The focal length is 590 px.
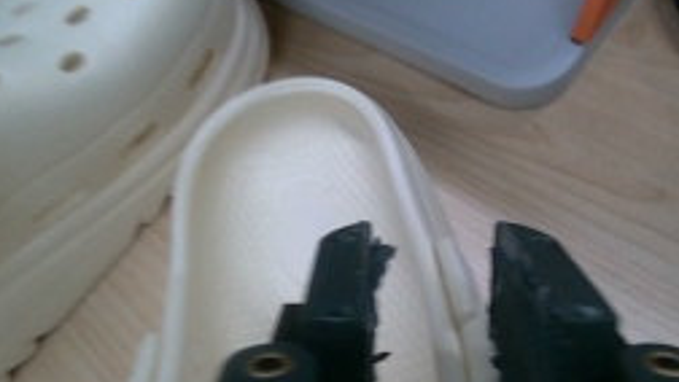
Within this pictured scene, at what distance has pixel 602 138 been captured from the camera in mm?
213

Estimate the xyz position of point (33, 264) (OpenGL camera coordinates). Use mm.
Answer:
(-109, -27, -217)

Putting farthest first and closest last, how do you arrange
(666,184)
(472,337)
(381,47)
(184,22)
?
(381,47) > (184,22) > (666,184) > (472,337)

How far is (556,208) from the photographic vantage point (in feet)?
0.675

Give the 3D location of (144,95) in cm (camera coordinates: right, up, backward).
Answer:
(-6.9, 3.4, -21.9)

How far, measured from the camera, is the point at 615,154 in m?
0.209

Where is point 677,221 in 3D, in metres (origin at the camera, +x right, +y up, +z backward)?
(0.116, -0.010, -0.191)

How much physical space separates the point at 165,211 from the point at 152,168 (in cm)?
2.2

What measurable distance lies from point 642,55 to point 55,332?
25.6cm

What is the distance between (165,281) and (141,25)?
95 mm

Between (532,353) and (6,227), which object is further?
(6,227)

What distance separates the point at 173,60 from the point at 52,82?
41 millimetres

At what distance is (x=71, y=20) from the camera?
8.53 inches

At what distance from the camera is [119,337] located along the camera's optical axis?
22.8 centimetres

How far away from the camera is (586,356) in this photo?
73 millimetres

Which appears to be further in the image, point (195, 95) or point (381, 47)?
point (381, 47)

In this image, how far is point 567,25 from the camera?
0.226 metres

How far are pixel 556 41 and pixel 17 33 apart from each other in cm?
19.4

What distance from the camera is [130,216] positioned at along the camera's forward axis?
23.8 cm

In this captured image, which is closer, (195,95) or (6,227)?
(6,227)

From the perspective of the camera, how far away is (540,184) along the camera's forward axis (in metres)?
0.211

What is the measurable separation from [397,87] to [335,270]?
0.556ft

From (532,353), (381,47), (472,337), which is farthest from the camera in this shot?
(381,47)
